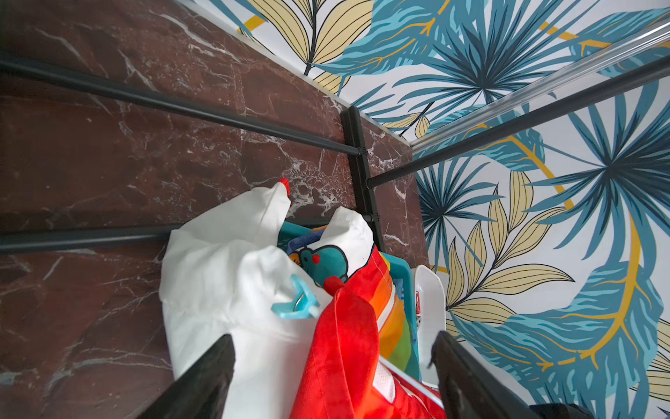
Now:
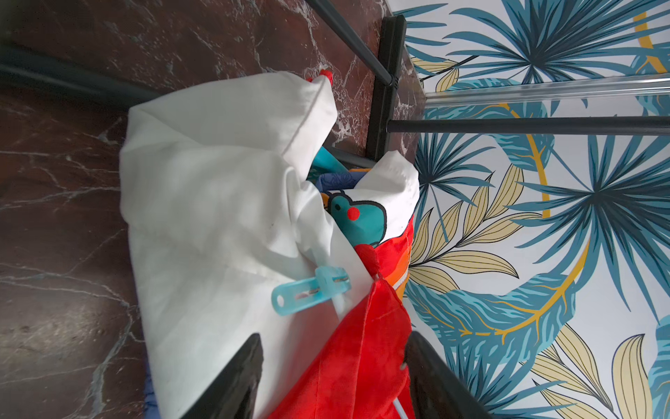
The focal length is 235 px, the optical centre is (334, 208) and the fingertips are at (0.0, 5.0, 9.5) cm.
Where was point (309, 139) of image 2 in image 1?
[271, 221]
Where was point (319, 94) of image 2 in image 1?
[274, 193]
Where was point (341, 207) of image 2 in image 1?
[307, 258]
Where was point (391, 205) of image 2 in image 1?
[344, 244]
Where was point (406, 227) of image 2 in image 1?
[369, 257]
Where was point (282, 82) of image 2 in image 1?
[252, 194]
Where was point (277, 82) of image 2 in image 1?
[249, 195]
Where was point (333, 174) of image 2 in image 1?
[300, 237]
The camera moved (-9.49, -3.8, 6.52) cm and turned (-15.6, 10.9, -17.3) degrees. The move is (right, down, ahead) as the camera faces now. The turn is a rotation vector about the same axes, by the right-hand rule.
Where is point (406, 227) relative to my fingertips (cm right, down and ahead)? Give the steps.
In image 1: (369, 257)
Lens distortion: small
Corrected for the turn = (369, 257) rotated by (15.6, -10.9, 17.3) degrees = (318, 194)
Disparity in x = 318 - 406 = -88 px
Pixels from centre = 318 - 334 = -16 px
Depth = (focal length × move right - pixels from centre × move ahead) / disparity = (235 × (-9.49) - (-16) × 6.52) / (-88) = (-2230.15 - (-104.32)) / (-88) = -2125.83 / (-88) = 24.2 cm
Right of the camera ≈ 7.4 cm
Down from the camera ≈ 1.8 cm
From the fingertips = (right, down, depth) - fingertips = (7.4, 1.8, 24.2) - (0.0, 5.0, 9.5) = (7.4, -3.2, 14.7) cm
Would closing now pinch that exact spot? no
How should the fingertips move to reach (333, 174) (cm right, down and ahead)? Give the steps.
In image 1: (300, 237)
Lens distortion: small
Corrected for the turn = (300, 237) rotated by (15.6, -10.9, 17.3) degrees = (255, 154)
Disparity in x = 255 - 333 = -78 px
Pixels from centre = 255 - 334 = -79 px
Depth = (focal length × move right - pixels from centre × move ahead) / disparity = (235 × (-9.49) - (-79) × 6.52) / (-78) = (-2230.15 - (-515.08)) / (-78) = -1715.07 / (-78) = 22.0 cm
Right of the camera = (x - centre x) × depth / focal length = (333 - 334) × 22.0 / 235 = -0.1 cm
Down from the camera = (y - centre y) × depth / focal length = (174 - 208) × 22.0 / 235 = -3.2 cm
From the fingertips = (right, down, depth) - fingertips = (-0.1, -3.2, 22.0) - (0.0, 5.0, 9.5) = (-0.1, -8.2, 12.5) cm
Would closing now pinch that exact spot? no
